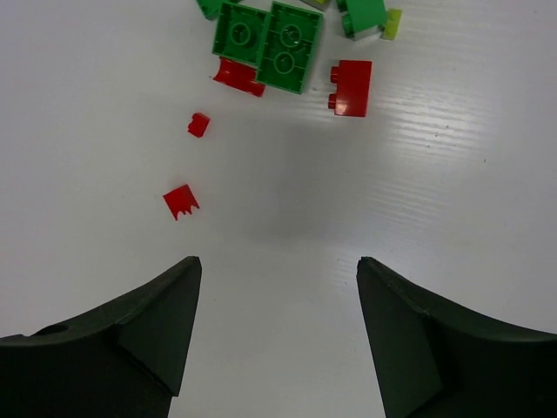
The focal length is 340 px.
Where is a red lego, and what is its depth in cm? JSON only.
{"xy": [351, 77], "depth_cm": 20.2}
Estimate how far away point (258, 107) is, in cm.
24.5
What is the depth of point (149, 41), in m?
0.245
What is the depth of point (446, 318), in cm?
8.0
